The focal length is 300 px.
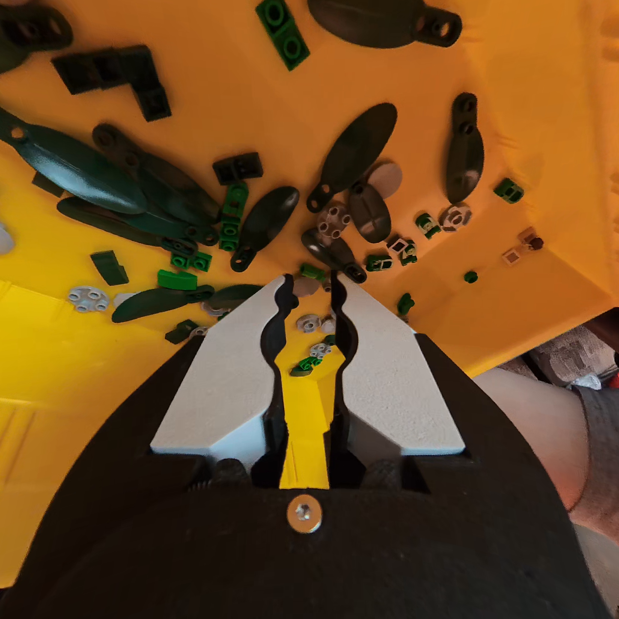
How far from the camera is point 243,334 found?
96mm

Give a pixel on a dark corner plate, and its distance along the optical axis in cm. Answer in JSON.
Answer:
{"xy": [117, 73], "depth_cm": 8.5}

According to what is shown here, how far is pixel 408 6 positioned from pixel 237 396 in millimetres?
119

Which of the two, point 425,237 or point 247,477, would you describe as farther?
point 425,237

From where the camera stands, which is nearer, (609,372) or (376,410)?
(376,410)

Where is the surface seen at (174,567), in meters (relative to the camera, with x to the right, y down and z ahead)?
(-0.020, 0.038, 0.045)

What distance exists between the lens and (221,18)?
82 millimetres

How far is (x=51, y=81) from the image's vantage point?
8.5cm

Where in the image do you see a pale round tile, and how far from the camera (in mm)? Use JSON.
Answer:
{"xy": [305, 286], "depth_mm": 163}

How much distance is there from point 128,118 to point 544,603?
0.14 metres

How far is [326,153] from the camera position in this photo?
116 millimetres

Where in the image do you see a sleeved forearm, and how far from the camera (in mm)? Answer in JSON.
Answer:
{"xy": [593, 450], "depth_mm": 228}

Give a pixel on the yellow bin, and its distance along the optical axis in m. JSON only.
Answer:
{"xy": [538, 106], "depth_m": 0.093}

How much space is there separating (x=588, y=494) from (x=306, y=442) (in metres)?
0.21

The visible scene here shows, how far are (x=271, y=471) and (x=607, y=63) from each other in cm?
20.5

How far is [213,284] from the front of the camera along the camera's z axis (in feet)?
0.50

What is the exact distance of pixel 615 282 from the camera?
0.454 feet

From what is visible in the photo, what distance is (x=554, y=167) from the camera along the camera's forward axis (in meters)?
0.11

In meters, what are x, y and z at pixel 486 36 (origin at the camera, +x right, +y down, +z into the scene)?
(0.052, -0.081, 0.087)

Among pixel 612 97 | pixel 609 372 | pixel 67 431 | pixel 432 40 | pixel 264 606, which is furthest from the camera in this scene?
pixel 609 372

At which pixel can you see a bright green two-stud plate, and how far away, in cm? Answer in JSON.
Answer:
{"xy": [282, 29], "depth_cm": 8.3}

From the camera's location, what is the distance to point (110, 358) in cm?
14.5
